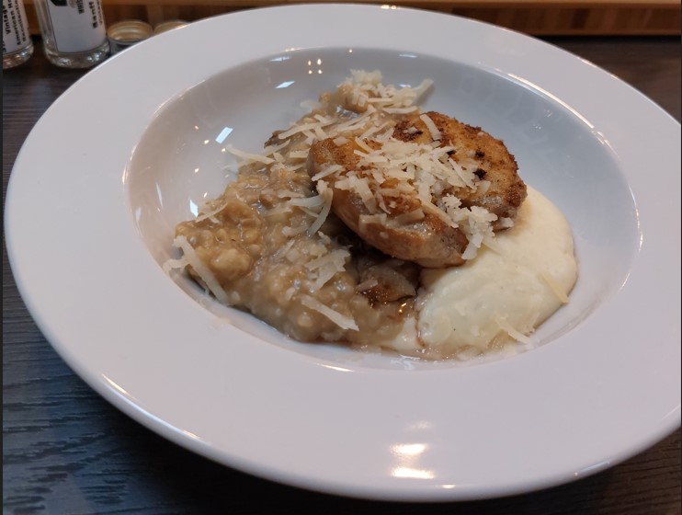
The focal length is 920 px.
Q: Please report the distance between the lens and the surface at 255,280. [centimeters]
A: 37.4
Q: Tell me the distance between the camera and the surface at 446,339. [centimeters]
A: 37.1
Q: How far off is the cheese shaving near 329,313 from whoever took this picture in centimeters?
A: 36.3
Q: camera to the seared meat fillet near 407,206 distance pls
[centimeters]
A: 37.2
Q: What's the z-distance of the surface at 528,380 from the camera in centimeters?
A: 32.6
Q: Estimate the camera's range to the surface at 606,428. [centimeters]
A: 31.1
